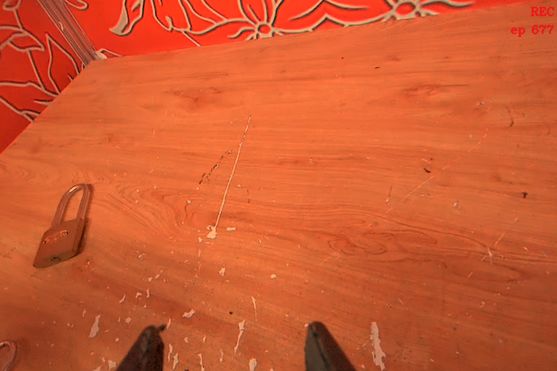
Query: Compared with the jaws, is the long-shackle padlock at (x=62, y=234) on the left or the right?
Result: Left, as far as I can tell.
